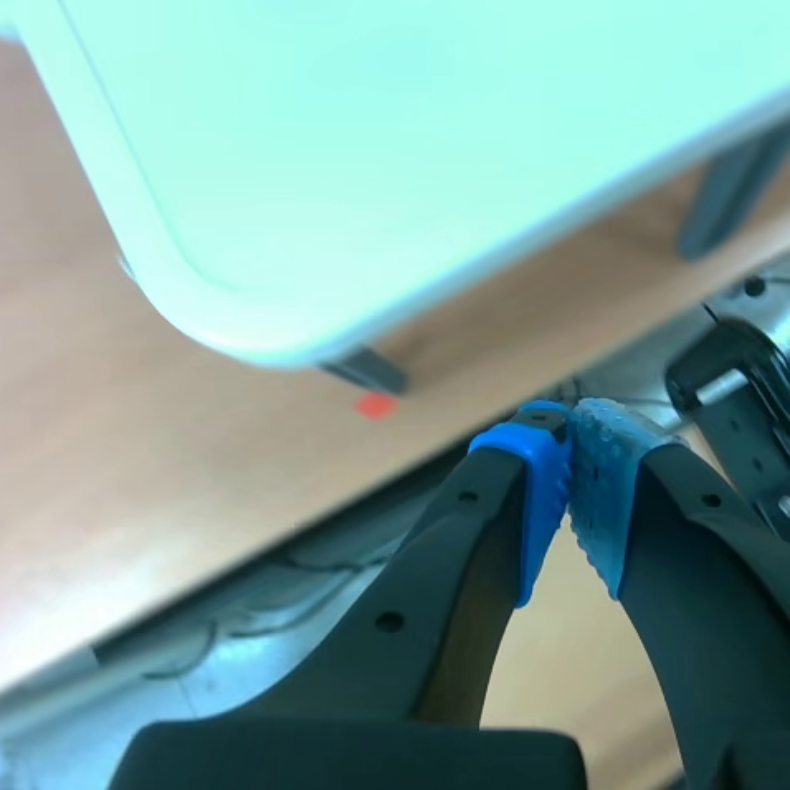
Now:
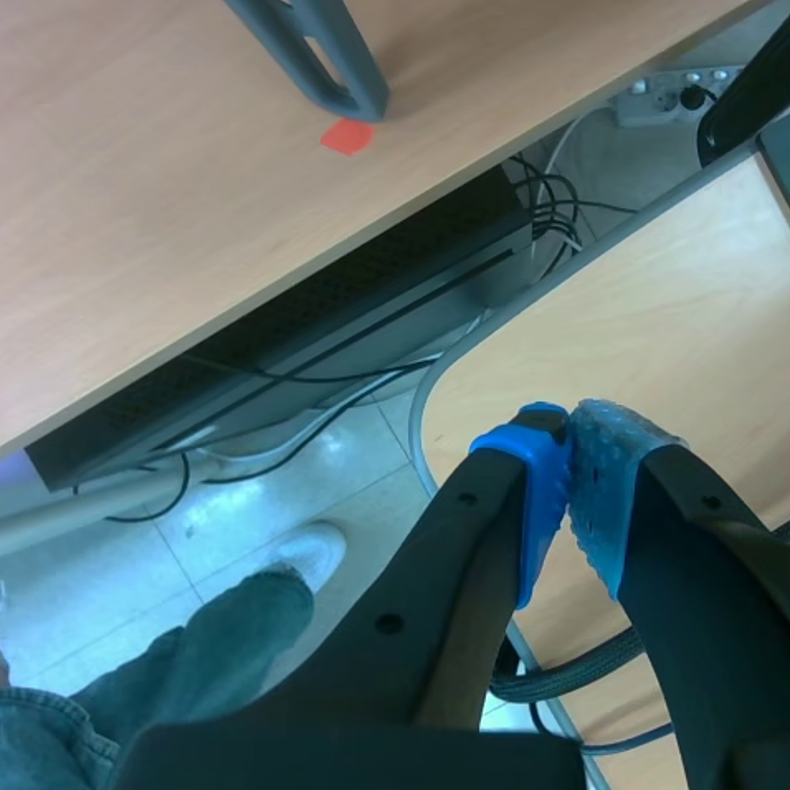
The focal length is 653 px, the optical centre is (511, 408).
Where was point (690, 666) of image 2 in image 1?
on the gripper
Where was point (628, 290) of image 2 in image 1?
hidden
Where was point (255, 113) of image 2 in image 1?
[305, 385]
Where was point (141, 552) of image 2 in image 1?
[162, 705]
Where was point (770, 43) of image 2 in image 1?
[705, 335]
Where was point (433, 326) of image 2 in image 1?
hidden
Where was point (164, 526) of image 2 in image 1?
[187, 679]
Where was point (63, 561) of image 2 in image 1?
[87, 712]
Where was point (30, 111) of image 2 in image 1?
[137, 380]
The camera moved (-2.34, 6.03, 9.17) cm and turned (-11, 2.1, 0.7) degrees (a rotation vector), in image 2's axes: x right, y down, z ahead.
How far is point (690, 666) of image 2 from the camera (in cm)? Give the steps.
In image 1: it moves with the camera, so can't triangulate
Depth by eye ≈ 9.1 cm
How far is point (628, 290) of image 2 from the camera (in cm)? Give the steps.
In image 1: hidden, so can't triangulate
Depth by eye ≈ 34.4 cm
